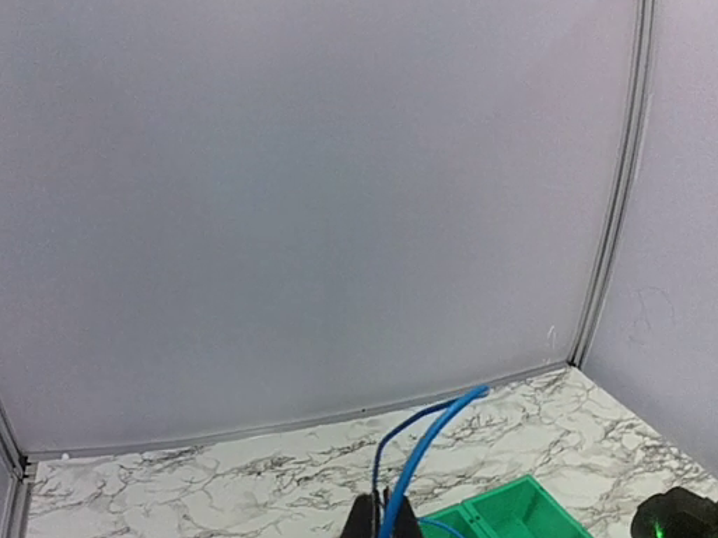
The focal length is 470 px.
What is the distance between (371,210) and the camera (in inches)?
28.06

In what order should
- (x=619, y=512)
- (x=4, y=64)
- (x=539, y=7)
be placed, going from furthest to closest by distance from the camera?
1. (x=539, y=7)
2. (x=619, y=512)
3. (x=4, y=64)

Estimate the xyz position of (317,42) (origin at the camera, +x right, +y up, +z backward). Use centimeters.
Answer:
(-5.9, 30.5, -58.6)

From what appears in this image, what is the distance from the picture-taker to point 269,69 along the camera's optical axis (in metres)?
0.580

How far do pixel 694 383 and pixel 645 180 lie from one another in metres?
0.425

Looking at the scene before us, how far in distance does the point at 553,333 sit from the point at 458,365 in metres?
0.255

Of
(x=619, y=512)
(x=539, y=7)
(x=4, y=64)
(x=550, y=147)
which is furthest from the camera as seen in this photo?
(x=550, y=147)

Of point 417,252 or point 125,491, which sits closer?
point 125,491

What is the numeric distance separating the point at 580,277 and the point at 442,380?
37.8cm

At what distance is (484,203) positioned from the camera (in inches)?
30.93

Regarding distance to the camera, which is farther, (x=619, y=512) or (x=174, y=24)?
(x=619, y=512)

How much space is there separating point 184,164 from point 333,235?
0.244 m

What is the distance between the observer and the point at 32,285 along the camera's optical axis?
1.841 ft

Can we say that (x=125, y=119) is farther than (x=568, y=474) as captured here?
No

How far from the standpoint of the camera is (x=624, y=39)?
76.6 centimetres

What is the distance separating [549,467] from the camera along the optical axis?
707 mm

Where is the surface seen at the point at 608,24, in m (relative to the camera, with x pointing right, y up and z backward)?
(0.475, 0.474, -0.739)

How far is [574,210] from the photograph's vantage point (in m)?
0.874

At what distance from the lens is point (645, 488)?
2.094 feet

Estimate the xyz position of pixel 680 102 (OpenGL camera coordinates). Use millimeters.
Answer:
(620, 324, -728)

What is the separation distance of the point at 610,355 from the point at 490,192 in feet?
1.681

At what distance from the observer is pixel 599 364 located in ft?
3.260

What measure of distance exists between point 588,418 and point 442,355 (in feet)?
1.063
